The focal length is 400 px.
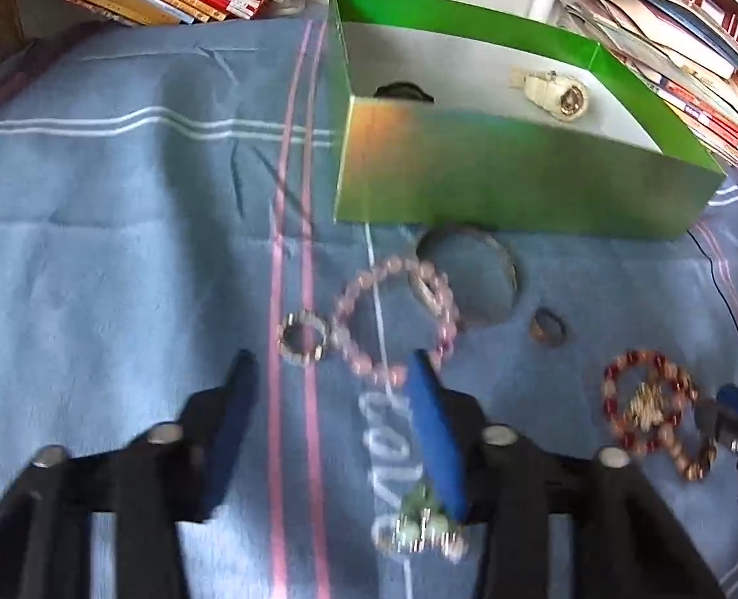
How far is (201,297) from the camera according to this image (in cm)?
16.4

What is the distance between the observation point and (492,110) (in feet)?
0.966

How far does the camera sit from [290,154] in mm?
226

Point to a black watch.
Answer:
(402, 92)

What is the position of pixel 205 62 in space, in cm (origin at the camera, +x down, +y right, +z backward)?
(-20.2, -13.8, -27.9)

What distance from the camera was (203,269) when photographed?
0.171 meters

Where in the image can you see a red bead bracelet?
(646,406)

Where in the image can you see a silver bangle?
(481, 271)

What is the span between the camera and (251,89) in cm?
26.2

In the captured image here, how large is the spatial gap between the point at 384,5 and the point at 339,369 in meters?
0.286

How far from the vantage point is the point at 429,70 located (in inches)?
12.19

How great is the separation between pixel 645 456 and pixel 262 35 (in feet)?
1.445

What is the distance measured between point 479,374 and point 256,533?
11.1cm

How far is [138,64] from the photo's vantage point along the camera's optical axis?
0.876 feet

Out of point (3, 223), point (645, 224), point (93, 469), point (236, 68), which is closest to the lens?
point (93, 469)

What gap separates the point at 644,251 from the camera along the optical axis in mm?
236

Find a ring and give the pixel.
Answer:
(548,327)

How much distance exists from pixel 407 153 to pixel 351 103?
3.5 centimetres

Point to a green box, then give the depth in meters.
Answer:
[518, 181], 0.185 meters

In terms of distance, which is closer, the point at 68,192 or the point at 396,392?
the point at 396,392

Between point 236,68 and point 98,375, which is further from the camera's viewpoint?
point 236,68

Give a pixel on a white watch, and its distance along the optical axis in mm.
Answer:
[552, 92], 290 mm

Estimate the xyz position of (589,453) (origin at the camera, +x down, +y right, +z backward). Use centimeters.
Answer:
(7.2, 10.1, -15.4)
